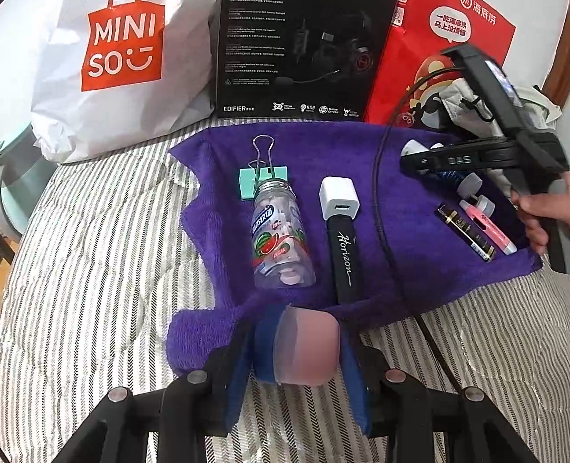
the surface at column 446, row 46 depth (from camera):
10 in
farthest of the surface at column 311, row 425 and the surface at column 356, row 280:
the surface at column 356, row 280
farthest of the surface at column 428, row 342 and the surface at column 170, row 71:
the surface at column 170, row 71
